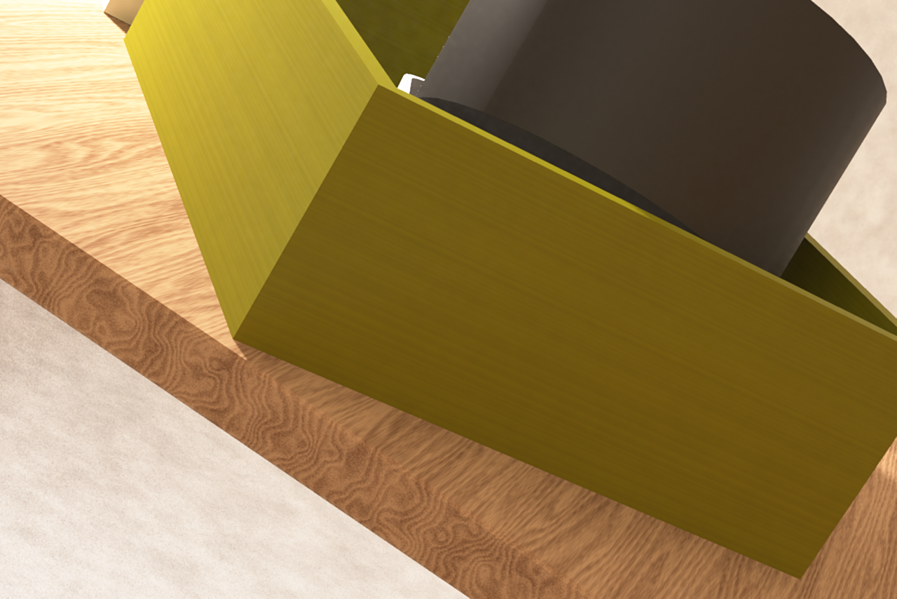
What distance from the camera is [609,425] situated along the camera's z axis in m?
0.913

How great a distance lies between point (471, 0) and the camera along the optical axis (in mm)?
1002

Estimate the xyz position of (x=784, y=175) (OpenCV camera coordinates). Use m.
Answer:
(0.151, -0.056, 0.948)

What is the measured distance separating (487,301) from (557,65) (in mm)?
123

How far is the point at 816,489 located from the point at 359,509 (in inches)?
9.31

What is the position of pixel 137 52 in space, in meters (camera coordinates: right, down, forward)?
(-0.172, -0.136, 1.165)

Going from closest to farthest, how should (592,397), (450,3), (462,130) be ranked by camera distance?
(462,130), (592,397), (450,3)

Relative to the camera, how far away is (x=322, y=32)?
35.59 inches

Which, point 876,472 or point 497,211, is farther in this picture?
point 876,472

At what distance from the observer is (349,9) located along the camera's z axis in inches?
47.93

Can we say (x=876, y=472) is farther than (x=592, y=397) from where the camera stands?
Yes

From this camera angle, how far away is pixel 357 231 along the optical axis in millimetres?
846

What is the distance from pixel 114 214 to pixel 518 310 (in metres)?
0.182

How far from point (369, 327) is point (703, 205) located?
166 millimetres

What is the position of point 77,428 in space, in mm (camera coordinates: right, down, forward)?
(-508, 177, 2889)

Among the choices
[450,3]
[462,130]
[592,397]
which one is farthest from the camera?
[450,3]

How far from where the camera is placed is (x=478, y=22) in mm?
973

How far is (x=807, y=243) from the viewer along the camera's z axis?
1057mm

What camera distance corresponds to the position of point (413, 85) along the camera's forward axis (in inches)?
43.40

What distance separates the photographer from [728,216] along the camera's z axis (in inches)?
36.81

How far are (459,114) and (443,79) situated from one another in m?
0.018

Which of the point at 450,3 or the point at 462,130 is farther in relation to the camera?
the point at 450,3

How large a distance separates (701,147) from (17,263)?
0.979 ft
